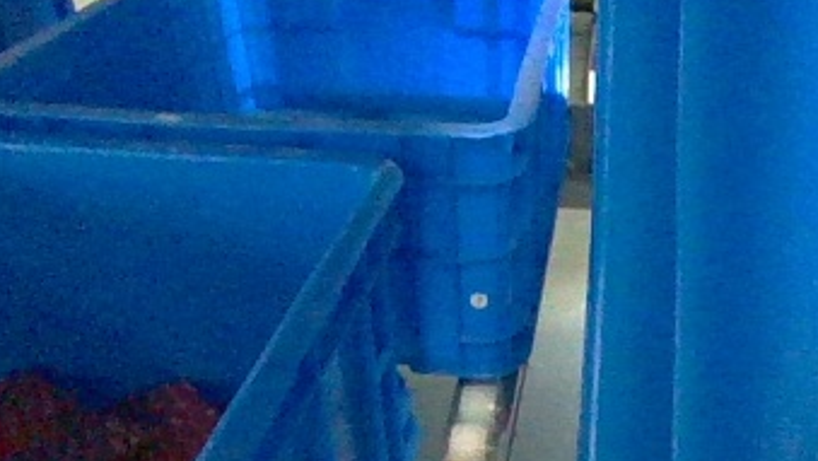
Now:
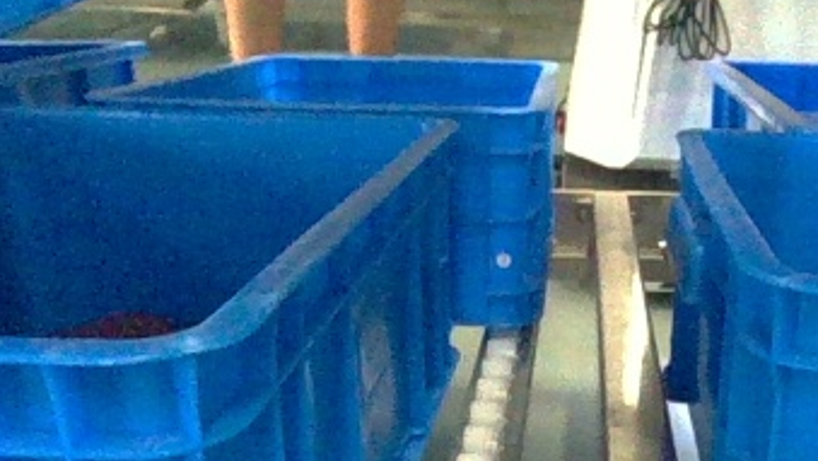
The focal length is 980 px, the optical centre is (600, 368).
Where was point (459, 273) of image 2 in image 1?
[426, 315]
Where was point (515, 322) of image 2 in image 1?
[495, 371]
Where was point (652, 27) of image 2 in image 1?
out of view
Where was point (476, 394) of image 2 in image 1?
out of view
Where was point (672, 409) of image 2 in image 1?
out of view
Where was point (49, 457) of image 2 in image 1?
out of view
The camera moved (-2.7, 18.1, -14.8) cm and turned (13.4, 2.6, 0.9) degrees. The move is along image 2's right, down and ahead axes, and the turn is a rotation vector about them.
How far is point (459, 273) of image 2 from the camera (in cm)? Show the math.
In image 1: (426, 315)
Lens distortion: small
Without the rotation = (426, 315) rotated by (-13.4, -2.6, -0.9) degrees = (377, 550)
Disparity in y = 550 - 273 = 277 px
Pixels from centre = 550 - 368 = 182 px
Depth = (focal length * move down - pixels from centre * move ahead) / disparity = (980 * 18.1 - 182 * (-14.8)) / 277 = (17738 - (-2693.6)) / 277 = 20431.6 / 277 = 73.8 cm
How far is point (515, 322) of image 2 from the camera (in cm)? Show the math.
In image 1: (495, 371)
Lens distortion: small
Without the rotation = (495, 371) rotated by (-13.4, -2.6, -0.9) degrees = (448, 608)
Disparity in y = 608 - 322 = 286 px
Pixels from centre = 608 - 368 = 240 px
Depth = (focal length * move down - pixels from centre * move ahead) / disparity = (980 * 18.1 - 240 * (-14.8)) / 286 = (17738 - (-3552)) / 286 = 21290 / 286 = 74.4 cm
